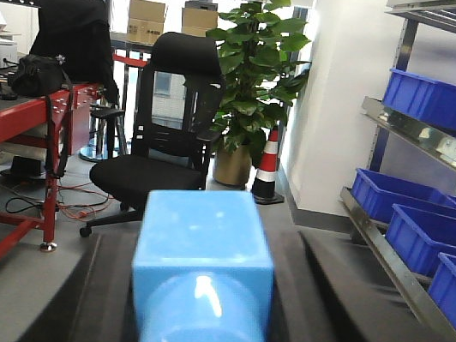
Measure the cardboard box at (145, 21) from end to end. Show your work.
Physical span ≈ 26.9 cm
Endpoints: (143, 42), (148, 1)
Span in pixels = √((148 − 143)² + (42 − 1)²) = 41 px
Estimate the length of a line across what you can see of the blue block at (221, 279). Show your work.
Physical span ≈ 2.7 cm
Endpoints: (133, 279), (272, 279)
Span in pixels = 272 − 133 = 139 px
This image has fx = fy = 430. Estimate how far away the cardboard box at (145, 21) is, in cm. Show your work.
Distance = focal length × physical span ÷ span in pixels = 430 × 26.9 ÷ 41 = 282.1 cm
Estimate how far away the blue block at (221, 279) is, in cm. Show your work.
Distance = focal length × physical span ÷ span in pixels = 430 × 2.7 ÷ 139 = 8.4 cm
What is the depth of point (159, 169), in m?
2.126
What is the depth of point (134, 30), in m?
2.890
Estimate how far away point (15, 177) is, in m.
2.640
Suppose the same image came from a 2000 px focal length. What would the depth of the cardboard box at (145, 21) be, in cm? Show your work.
Distance = focal length × physical span ÷ span in pixels = 2000 × 26.9 ÷ 41 = 1312.2 cm
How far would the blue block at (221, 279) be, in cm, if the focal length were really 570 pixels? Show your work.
Distance = focal length × physical span ÷ span in pixels = 570 × 2.7 ÷ 139 = 11.1 cm
